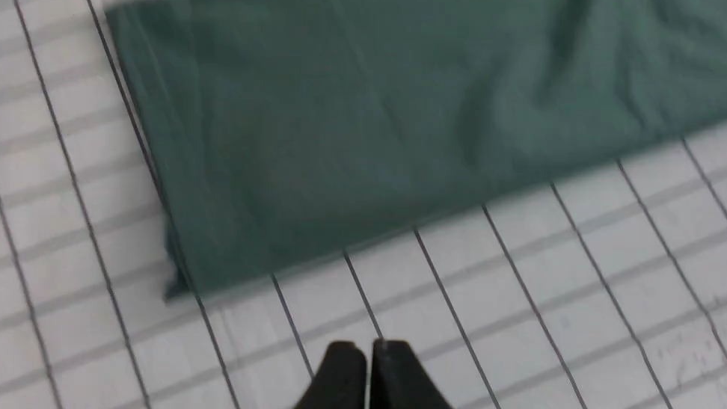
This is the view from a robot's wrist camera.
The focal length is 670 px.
From the lens, the spot at [609, 99] is about 452 mm away.
The spot at [494, 322] lies at roughly 425 mm from the camera.
The camera depth at the spot at [193, 335] is 419 mm.
